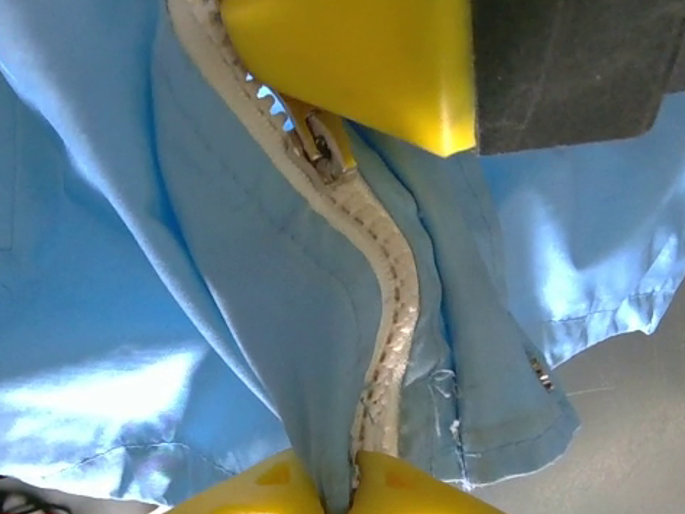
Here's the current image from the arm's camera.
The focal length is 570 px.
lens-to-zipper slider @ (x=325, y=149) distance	9.4 centimeters
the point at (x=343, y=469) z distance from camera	8.1 centimeters
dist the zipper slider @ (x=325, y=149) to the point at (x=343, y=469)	5.0 centimeters
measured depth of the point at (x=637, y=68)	8.3 centimeters
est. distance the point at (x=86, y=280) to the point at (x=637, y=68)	16.0 centimeters
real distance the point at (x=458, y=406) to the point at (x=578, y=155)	15.3 centimeters
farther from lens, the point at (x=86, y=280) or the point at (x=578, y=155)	the point at (x=578, y=155)
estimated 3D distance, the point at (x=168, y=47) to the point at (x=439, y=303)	6.4 centimeters
